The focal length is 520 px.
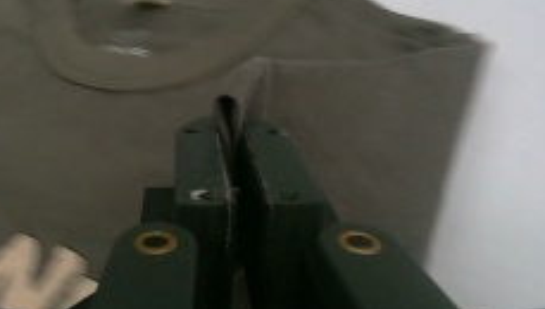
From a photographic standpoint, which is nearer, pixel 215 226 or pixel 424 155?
pixel 215 226

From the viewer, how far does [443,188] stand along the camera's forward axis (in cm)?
16.3

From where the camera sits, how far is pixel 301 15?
210 mm

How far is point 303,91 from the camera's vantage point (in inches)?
7.52

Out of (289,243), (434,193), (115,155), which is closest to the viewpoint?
(289,243)

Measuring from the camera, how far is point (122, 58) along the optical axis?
217mm

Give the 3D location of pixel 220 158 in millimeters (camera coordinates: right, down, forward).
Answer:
(-10, 1, 94)

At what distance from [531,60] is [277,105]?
84mm

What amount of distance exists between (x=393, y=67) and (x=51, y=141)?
0.134m

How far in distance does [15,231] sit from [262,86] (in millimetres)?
106

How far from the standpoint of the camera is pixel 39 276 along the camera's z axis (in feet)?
0.549

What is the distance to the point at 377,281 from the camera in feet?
0.217

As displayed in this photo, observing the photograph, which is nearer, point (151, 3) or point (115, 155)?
point (115, 155)

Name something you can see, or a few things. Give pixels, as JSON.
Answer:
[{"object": "fabric", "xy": [224, 110]}]

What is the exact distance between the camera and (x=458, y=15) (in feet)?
0.657

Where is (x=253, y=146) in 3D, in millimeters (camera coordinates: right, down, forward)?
(-4, -2, 96)

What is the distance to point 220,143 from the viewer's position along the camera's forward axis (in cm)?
10.3

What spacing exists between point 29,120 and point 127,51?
0.052 m
